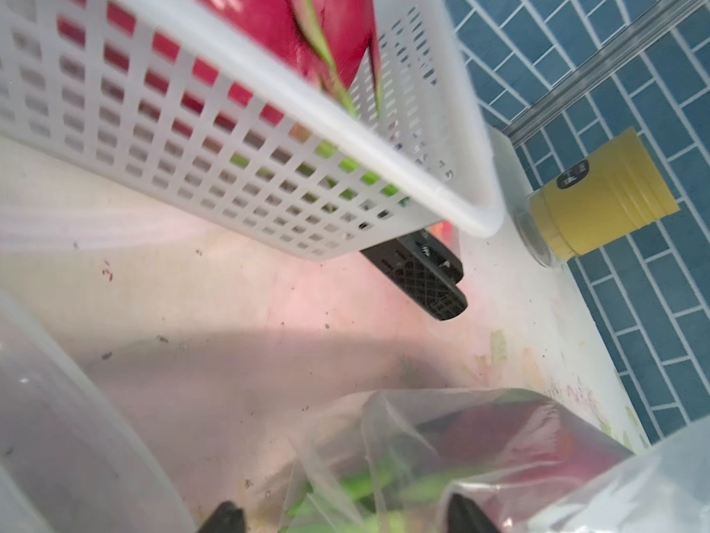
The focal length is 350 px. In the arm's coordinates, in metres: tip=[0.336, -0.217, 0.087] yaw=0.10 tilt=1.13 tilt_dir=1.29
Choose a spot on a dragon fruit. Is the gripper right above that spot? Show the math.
Dragon fruit: at (306, 13)
Spot straight below the gripper: (233, 512)
Error right in the picture ≈ -0.037 m, after correcting for the viewing angle (in raw pixels, the point is right of the landing spot)
Error up in the picture ≈ 0.171 m
Picture right, in the arm's axes = (cos(yaw), sin(yaw)) = (cos(0.10), sin(0.10)) = (0.995, 0.100)
Picture up, in the arm's axes = (-sin(yaw), cos(yaw)) = (-0.100, 0.995)
Move = error right · picture right + error up · picture up = -0.037 · (0.995, 0.100) + 0.171 · (-0.100, 0.995) = (-0.054, 0.166) m
Goal = tip + move = (0.336, -0.217) + (-0.054, 0.166) = (0.282, -0.051) m
Distance to move = √((-0.054)² + 0.166²) = 0.175 m
Lined up (within 0.02 m)? 0.175 ≥ 0.02, so no
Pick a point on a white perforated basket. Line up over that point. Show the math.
White perforated basket: at (90, 63)
Spot straight below the gripper: (233, 512)
Error right in the picture ≈ -0.092 m
Error up in the picture ≈ 0.105 m
Picture right, in the arm's axes = (cos(yaw), sin(yaw)) = (cos(0.10), sin(0.10)) = (0.995, 0.100)
Picture up, in the arm's axes = (-sin(yaw), cos(yaw)) = (-0.100, 0.995)
Move = error right · picture right + error up · picture up = -0.092 · (0.995, 0.100) + 0.105 · (-0.100, 0.995) = (-0.102, 0.095) m
Goal = tip + move = (0.336, -0.217) + (-0.102, 0.095) = (0.234, -0.122) m
Distance to move = √((-0.102)² + 0.095²) = 0.139 m
Lined up already (within 0.02 m)? 0.139 ≥ 0.02, so no
